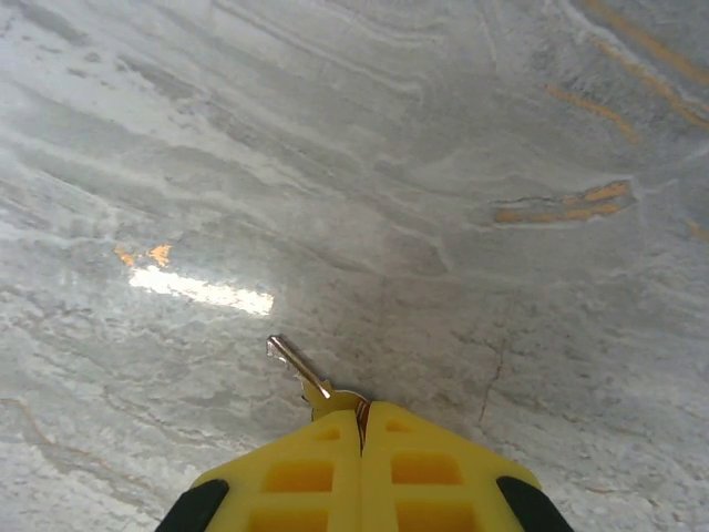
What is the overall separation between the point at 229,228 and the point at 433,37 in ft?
0.16

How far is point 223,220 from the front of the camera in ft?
0.27

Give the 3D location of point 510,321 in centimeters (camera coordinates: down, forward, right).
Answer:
(1.1, 8.4, 3.0)

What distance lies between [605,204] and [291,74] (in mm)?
59

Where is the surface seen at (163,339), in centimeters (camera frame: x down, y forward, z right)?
(1.6, 9.2, -4.1)

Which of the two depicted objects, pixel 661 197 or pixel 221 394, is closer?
pixel 661 197

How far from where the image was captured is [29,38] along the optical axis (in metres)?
0.07

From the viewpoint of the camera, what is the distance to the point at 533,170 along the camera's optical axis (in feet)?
0.25

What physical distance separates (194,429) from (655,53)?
0.12 meters

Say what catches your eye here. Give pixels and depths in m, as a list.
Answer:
- key [300, 367]: 0.091 m

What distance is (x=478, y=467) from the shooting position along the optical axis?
2.62 inches

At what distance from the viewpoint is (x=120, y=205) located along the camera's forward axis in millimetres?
83

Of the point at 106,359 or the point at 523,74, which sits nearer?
the point at 523,74

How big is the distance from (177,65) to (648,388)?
0.11m

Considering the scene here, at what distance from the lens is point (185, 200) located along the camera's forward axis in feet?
0.27

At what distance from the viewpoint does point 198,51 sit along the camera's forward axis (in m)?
0.07

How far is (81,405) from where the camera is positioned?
9.9cm
